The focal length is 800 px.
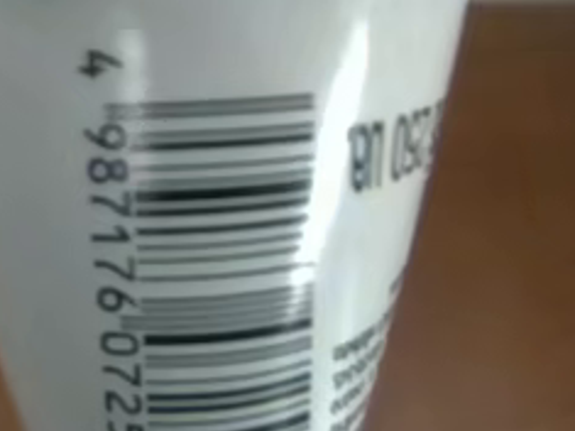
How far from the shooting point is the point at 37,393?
6.2 centimetres

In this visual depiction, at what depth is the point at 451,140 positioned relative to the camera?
2.435 ft

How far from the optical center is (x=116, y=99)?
52 millimetres

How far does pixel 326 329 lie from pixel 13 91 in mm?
29

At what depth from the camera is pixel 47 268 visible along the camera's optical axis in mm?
57

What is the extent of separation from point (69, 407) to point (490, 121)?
0.755 m

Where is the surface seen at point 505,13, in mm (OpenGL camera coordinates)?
(224, 210, -844)

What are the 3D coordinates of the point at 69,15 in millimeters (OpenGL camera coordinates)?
(-14, 13, -50)

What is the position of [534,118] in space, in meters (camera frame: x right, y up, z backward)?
(0.243, 0.096, -0.812)

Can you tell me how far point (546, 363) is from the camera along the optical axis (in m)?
0.709

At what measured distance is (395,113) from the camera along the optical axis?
59 mm

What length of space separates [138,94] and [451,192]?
686mm

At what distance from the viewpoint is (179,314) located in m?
0.057

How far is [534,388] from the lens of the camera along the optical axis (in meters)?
0.692

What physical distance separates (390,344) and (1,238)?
1.942ft

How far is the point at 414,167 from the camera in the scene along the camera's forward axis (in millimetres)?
64

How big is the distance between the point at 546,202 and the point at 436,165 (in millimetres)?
130

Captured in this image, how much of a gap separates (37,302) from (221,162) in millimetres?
18
